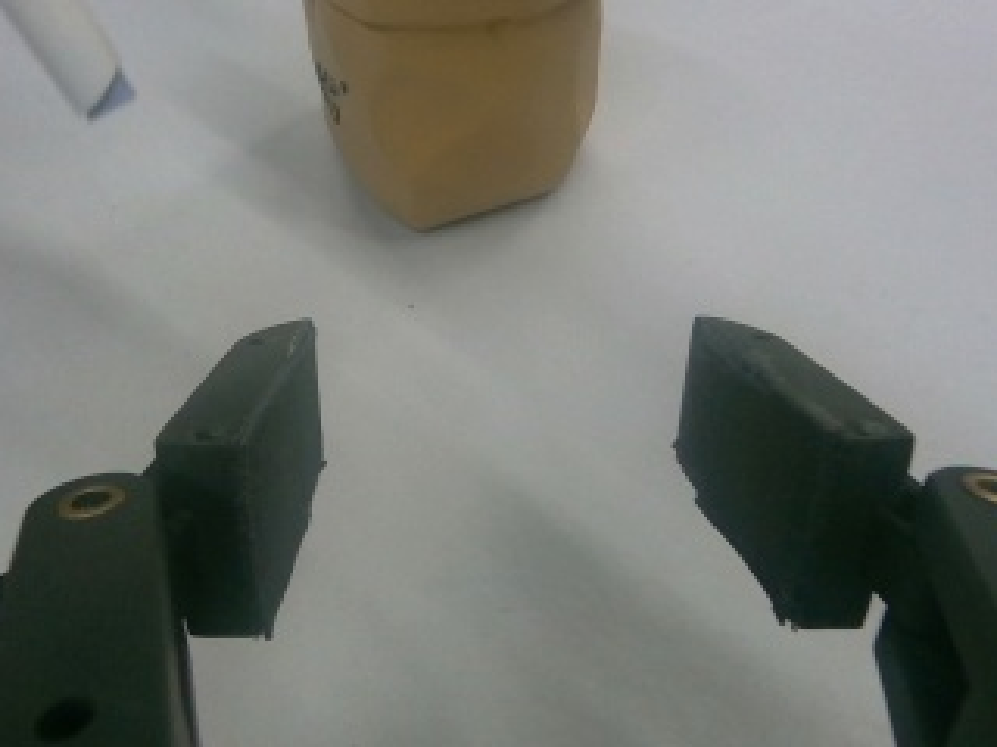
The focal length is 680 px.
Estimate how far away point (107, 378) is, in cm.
16.3
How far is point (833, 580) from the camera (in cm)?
7.7
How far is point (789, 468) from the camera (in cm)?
7.8
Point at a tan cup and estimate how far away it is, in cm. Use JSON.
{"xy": [456, 79], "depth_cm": 14.6}
